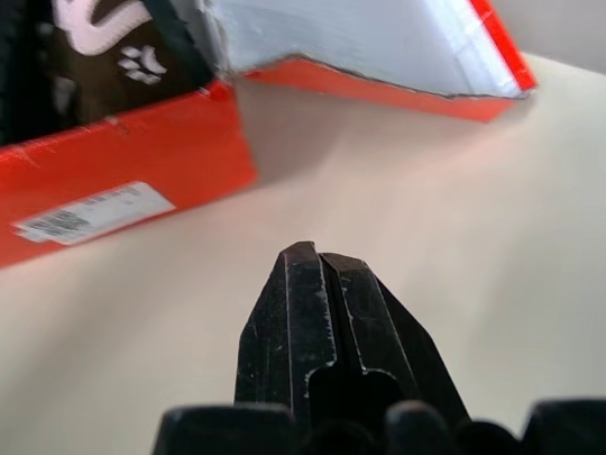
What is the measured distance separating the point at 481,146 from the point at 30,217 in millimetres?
197

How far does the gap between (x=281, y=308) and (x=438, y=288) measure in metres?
0.134

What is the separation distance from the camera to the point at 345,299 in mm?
71

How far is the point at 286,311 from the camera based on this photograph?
69 millimetres

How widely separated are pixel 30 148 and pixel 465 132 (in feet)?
0.598

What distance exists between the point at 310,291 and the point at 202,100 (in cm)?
8.5

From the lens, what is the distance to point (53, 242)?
18.8 centimetres

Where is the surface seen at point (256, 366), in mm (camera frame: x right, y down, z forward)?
(-7, 20, 63)

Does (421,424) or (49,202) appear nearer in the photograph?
(421,424)

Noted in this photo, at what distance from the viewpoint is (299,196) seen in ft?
0.676

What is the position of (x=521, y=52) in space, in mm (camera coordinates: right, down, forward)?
(113, -91, 235)

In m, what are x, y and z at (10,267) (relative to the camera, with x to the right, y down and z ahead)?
(-0.135, 0.019, 0.198)

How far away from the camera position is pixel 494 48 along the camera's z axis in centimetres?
22.5

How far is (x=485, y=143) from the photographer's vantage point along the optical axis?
0.705ft

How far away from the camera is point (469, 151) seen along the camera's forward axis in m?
0.213

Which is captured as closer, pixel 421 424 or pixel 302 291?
pixel 421 424

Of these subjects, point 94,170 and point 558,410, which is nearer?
point 558,410

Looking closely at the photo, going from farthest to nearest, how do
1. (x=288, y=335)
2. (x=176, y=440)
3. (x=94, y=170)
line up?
(x=94, y=170), (x=288, y=335), (x=176, y=440)

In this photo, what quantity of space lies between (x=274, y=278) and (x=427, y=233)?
135 millimetres

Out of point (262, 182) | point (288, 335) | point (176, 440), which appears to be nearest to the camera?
point (176, 440)

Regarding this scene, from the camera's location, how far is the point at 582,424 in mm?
46

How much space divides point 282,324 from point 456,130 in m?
0.179

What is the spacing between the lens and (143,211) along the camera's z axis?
0.627 ft
